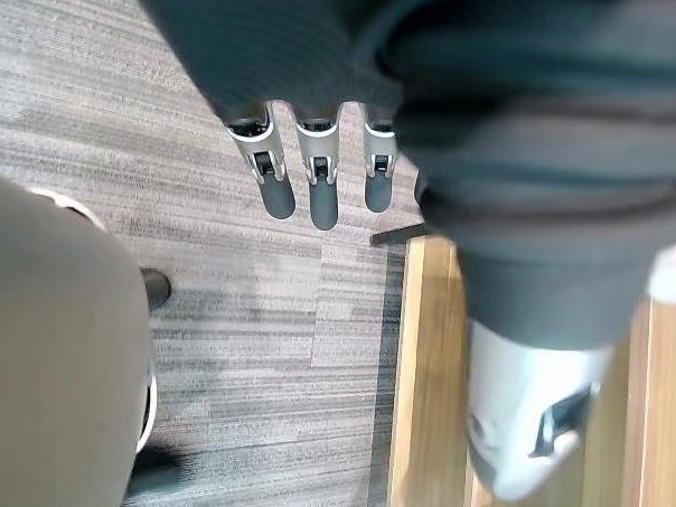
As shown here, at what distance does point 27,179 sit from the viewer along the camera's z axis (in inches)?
17.64

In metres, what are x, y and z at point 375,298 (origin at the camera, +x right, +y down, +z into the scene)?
(0.072, 0.083, 0.627)

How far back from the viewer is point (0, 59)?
44.1cm

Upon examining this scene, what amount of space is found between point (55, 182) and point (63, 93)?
0.121 m

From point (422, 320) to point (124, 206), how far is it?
0.475m

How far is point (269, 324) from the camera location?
1.797 feet

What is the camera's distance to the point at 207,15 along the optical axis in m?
0.054

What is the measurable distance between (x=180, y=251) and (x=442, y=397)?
47.2 centimetres

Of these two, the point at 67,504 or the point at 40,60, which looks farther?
the point at 40,60

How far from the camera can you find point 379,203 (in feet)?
0.584

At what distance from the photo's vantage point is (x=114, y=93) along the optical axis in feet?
1.595

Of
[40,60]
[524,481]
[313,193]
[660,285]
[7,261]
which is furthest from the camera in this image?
[40,60]

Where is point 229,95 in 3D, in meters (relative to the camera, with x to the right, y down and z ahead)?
(-0.027, -0.040, 0.087)

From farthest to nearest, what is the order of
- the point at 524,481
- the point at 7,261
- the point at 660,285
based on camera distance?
the point at 660,285 → the point at 7,261 → the point at 524,481

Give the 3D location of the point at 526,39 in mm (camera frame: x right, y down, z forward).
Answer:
(21, -24, 38)

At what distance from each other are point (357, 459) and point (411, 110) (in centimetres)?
67.2

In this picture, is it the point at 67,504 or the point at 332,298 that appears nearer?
the point at 67,504

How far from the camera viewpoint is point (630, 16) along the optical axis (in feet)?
0.111

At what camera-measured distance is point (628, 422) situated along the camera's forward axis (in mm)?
251

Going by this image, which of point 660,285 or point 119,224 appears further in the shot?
point 119,224

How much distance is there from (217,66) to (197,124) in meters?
0.509

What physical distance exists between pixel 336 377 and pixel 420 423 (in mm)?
157

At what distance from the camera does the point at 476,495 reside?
1.238 feet
